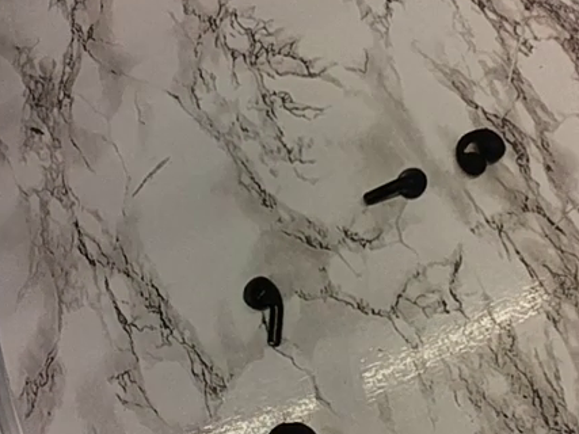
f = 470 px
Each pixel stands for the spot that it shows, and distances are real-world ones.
1. distance pixel x=514, y=231 and pixel x=67, y=217
Reply in plain English.
Measured in 3D, the distance from pixel x=514, y=231 to pixel x=67, y=217 is 24 centimeters.
2. Does pixel x=309, y=111 lie beyond 30 centimeters of the camera?
no
3. Would pixel x=300, y=137 be more than 11 centimeters from the camera in this shot?
yes
4. Pixel x=275, y=299 — depth? Reply in plain English.
Looking through the camera, pixel x=275, y=299 is about 22 centimeters away.
